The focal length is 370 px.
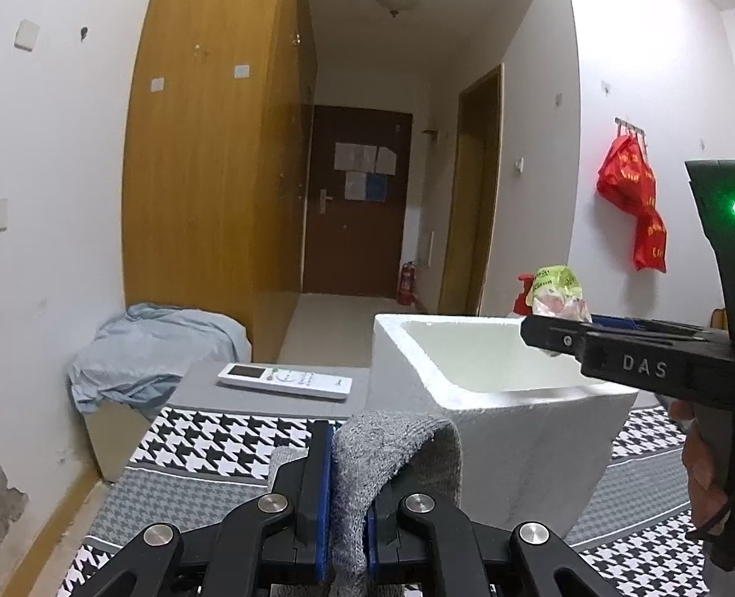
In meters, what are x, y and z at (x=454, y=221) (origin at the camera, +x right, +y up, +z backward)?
(0.696, 0.619, -2.875)

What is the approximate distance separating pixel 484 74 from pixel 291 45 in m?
1.35

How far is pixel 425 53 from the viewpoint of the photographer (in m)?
2.98

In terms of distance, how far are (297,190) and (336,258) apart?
3.836 ft

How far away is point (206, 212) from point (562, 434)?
4.627ft

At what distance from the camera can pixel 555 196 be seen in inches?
59.05

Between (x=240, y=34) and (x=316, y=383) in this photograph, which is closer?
(x=316, y=383)

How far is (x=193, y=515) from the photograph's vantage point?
26.4 centimetres

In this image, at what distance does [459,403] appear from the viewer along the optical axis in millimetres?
195

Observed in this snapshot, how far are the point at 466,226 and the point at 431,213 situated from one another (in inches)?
26.52

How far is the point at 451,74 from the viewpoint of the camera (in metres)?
2.88

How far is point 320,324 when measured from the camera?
3.09 metres

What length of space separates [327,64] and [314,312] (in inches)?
105.67

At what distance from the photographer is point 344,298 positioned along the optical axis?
3.93m

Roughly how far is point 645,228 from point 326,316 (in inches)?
103.42

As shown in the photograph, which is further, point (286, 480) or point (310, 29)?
point (310, 29)

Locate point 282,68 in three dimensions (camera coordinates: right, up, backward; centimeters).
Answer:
(-38.2, 111.1, -149.7)

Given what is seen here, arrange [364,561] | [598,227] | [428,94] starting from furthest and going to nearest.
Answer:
[428,94] → [598,227] → [364,561]

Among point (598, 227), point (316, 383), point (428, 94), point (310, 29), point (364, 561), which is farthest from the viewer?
point (428, 94)

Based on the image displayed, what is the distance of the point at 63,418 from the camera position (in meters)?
0.89

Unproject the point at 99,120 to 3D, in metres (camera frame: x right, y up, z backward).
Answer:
(-0.956, 0.688, -0.985)

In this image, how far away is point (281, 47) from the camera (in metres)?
1.41

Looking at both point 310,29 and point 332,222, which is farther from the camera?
point 332,222
